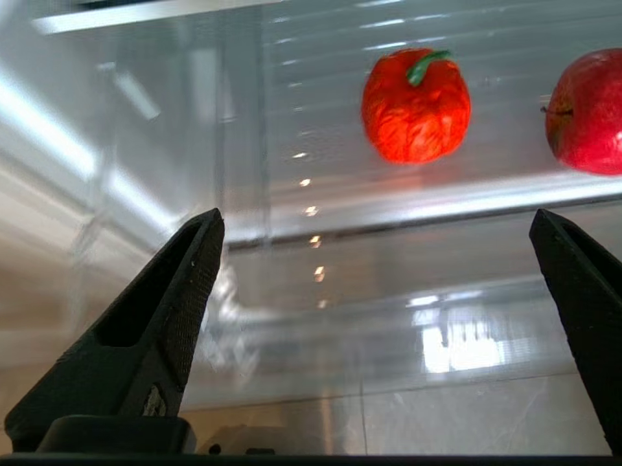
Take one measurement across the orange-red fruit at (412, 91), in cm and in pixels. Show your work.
True size: about 7.7 cm
Edge pixels: (405, 51), (426, 163)
Size in pixels = sqrt((426 - 405)^2 + (163 - 51)^2) = 114 px
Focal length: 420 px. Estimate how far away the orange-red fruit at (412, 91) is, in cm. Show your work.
Depth = focal length * true size / size in pixels = 420 * 7.7 / 114 = 28.4 cm
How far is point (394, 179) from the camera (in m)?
0.312
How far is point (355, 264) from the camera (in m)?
0.344
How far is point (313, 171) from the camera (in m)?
0.312
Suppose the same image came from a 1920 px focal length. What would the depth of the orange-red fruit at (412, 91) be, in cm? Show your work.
Depth = focal length * true size / size in pixels = 1920 * 7.7 / 114 = 129.7 cm
